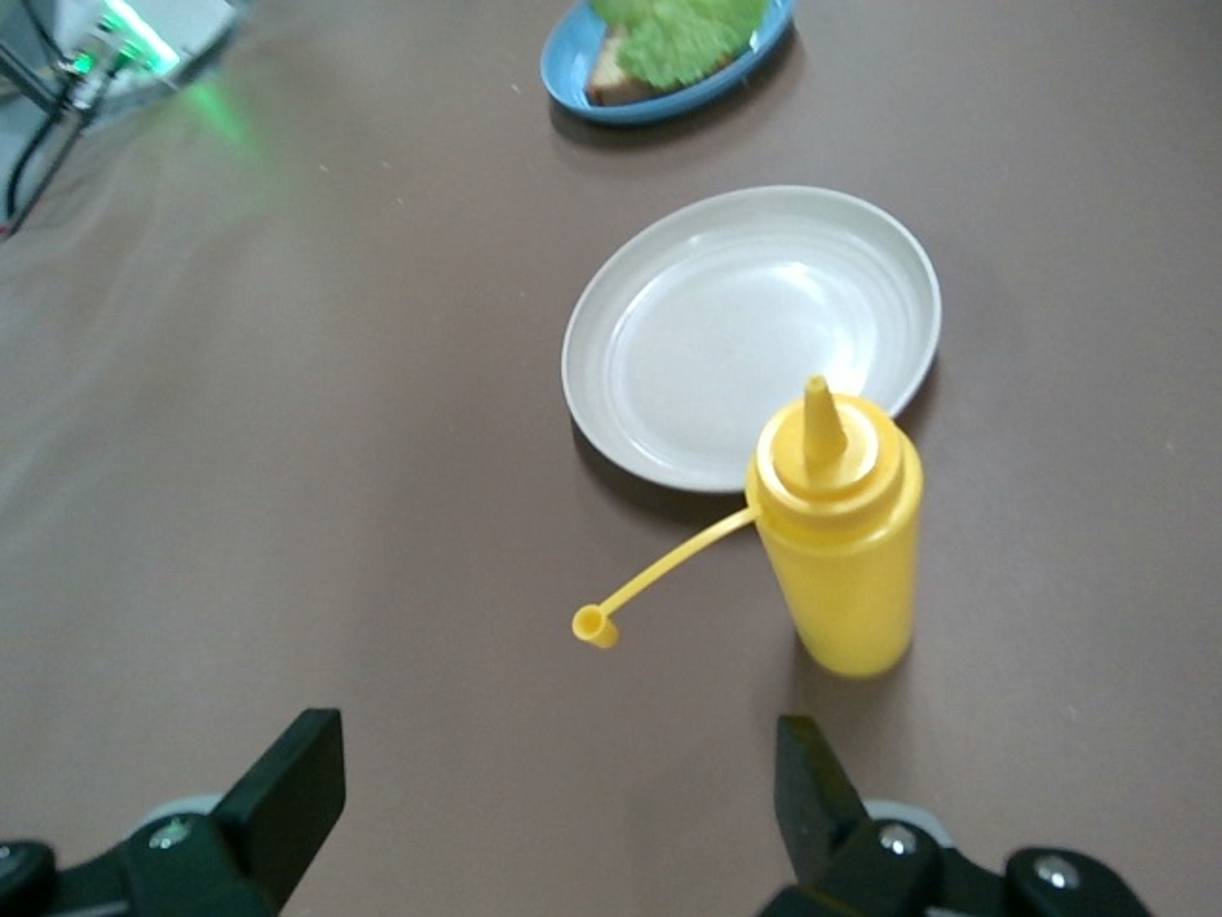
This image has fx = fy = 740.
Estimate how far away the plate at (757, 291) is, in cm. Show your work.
Actual size ~ 19.7 cm
Opposite edges: (573, 417), (919, 246)
Size in pixels = sqrt((919 - 573)**2 + (417 - 246)**2) = 386 px
Depth = focal length * actual size / size in pixels = 740 * 19.7 / 386 = 37.8 cm
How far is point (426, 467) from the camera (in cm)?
44.4
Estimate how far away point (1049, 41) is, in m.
0.451
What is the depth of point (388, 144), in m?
0.652
